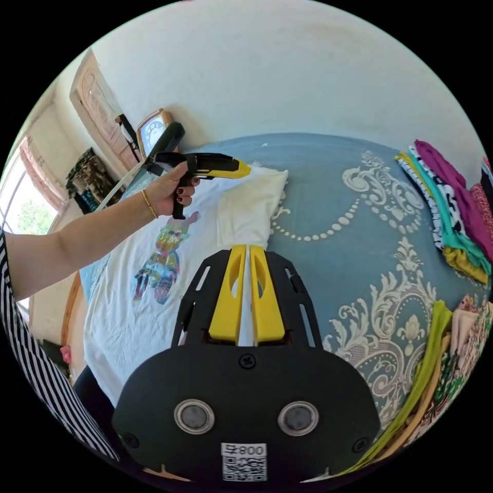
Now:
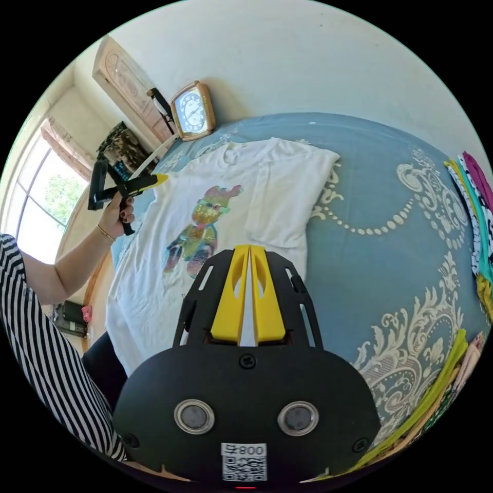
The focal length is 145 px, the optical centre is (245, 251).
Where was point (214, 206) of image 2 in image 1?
[175, 233]
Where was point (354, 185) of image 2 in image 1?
[301, 198]
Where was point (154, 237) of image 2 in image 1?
[122, 267]
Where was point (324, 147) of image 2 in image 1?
[275, 167]
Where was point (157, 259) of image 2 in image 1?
[126, 288]
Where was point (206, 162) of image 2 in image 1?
hidden
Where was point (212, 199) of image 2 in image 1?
[174, 226]
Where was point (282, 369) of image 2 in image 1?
on the gripper
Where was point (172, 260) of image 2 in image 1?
[140, 288]
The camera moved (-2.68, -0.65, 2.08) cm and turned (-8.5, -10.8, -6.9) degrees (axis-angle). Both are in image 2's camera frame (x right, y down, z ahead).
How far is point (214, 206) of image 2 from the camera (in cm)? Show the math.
Same point in image 1: (175, 233)
Lens distortion: too large to triangulate
Estimated depth: about 34.5 cm
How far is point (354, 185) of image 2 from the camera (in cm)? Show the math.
Same point in image 1: (301, 198)
Lens distortion: too large to triangulate
Estimated depth: about 22.2 cm
